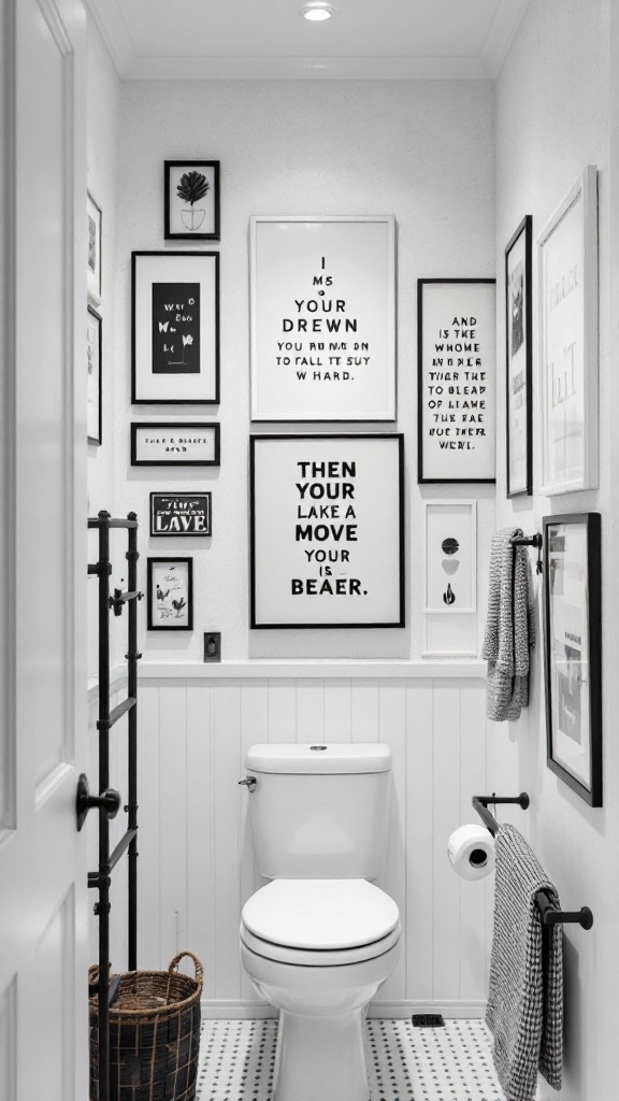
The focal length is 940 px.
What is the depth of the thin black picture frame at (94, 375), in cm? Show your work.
Endpoints: (95, 310), (94, 445)
True size ≈ 34.5 cm
Size in the image = √((95 − 94)² + (445 − 310)²) = 135 px
Depth = focal length × true size / size in the image = 940 × 34.5 / 135 = 240.2 cm
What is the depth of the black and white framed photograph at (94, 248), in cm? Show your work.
Endpoints: (94, 199), (94, 304)
True size ≈ 25.6 cm
Size in the image = 304 − 199 = 105 px
Depth = focal length × true size / size in the image = 940 × 25.6 / 105 = 229.2 cm
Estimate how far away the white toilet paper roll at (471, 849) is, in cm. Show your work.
Endpoints: (471, 823), (471, 880)
True size ≈ 13.1 cm
Size in the image = 880 − 823 = 57 px
Depth = focal length × true size / size in the image = 940 × 13.1 / 57 = 216.0 cm
